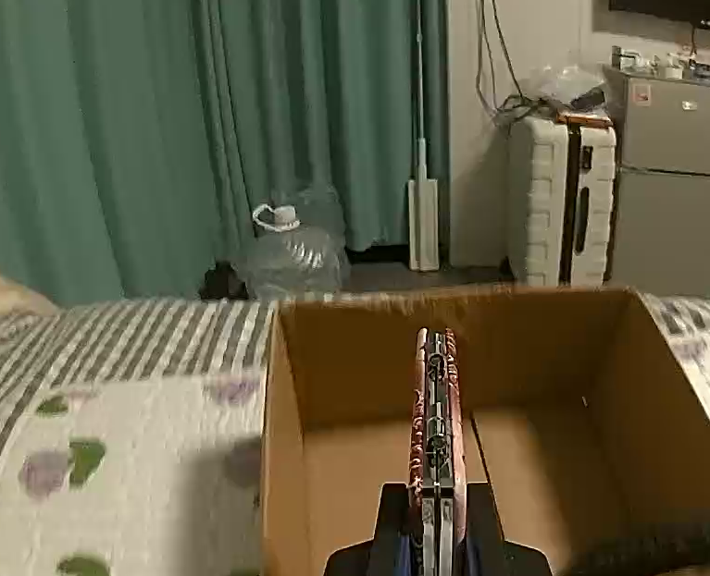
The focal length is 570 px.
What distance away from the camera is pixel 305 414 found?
1.172ft

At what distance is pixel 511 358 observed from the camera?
13.59 inches

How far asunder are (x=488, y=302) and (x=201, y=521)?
0.22 meters

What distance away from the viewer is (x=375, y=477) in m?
0.34

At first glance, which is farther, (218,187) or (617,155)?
(218,187)

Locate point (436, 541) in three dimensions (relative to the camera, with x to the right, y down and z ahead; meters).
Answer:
(0.014, 0.044, 0.091)

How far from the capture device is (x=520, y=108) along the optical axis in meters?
1.83

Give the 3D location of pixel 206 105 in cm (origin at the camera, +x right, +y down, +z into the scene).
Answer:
(-57.5, -70.1, 205.8)

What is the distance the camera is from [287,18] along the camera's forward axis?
195.0 centimetres

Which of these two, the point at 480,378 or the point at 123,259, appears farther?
the point at 123,259

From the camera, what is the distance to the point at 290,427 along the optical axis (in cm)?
30.7

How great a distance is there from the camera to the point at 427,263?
220.9cm

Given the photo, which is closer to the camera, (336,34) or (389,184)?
(336,34)

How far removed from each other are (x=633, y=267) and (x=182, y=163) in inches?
61.71

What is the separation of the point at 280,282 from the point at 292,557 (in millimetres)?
1358

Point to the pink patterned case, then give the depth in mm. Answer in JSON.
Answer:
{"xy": [436, 426], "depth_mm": 105}

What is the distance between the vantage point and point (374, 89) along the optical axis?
2.03 m

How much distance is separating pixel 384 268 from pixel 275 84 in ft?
2.76
